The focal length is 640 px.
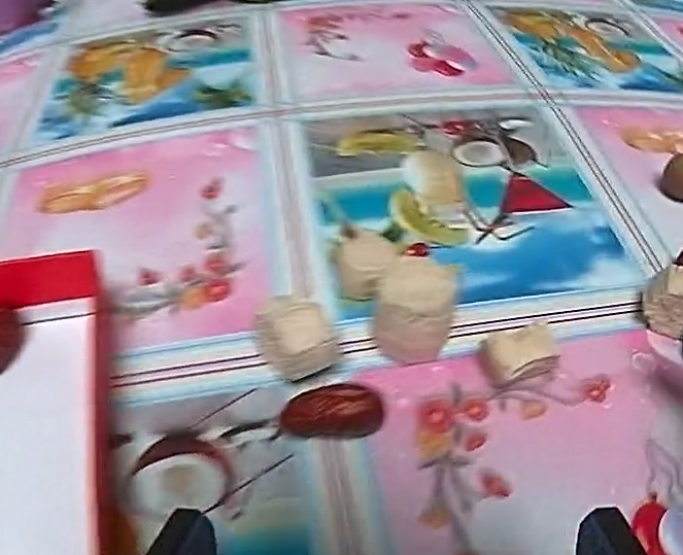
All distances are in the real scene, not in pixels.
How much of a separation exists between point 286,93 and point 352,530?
236 millimetres

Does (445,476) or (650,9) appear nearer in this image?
(445,476)

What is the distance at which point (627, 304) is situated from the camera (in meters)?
0.227

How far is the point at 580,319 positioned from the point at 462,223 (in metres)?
0.064

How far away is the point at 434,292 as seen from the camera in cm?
19.7

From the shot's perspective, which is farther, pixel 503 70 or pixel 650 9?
pixel 650 9

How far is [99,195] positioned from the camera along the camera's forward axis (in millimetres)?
275

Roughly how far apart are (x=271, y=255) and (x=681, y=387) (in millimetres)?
160

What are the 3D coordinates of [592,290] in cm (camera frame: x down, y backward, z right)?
(0.4, -23.1, 9.7)

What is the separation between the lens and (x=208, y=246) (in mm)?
250

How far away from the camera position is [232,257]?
24.5 centimetres

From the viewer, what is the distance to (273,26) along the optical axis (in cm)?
39.2

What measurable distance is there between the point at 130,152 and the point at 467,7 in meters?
0.260

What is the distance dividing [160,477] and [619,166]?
9.79 inches

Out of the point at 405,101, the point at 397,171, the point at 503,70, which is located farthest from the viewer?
the point at 503,70

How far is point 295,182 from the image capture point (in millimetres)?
275

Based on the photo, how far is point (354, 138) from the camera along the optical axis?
0.297m

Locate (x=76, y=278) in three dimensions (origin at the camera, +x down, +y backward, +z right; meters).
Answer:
(-0.002, -0.212, -0.094)

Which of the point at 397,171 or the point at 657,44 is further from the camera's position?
the point at 657,44

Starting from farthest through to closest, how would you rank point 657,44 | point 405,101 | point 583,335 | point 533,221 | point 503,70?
point 657,44, point 503,70, point 405,101, point 533,221, point 583,335

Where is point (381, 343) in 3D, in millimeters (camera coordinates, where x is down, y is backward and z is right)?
(22, -207, 13)

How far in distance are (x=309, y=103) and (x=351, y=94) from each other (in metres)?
0.024

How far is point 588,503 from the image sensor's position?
0.170 meters
